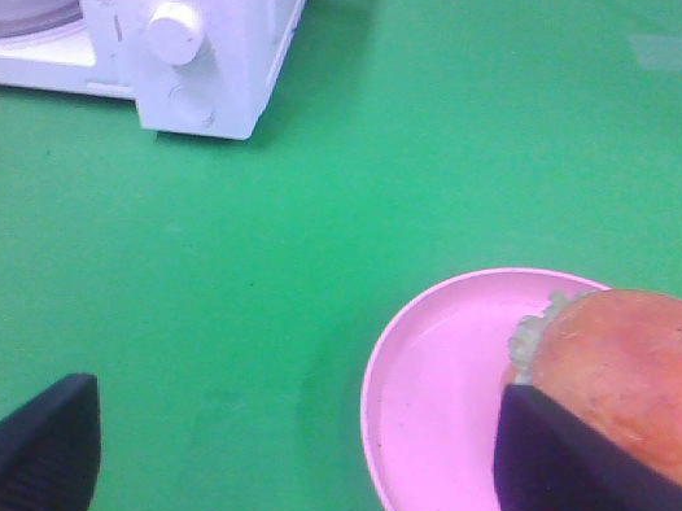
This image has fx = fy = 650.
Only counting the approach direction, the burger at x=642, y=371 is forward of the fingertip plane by 14 cm.
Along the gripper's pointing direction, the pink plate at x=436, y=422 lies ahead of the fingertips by 21 cm.
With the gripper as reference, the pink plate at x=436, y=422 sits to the right.
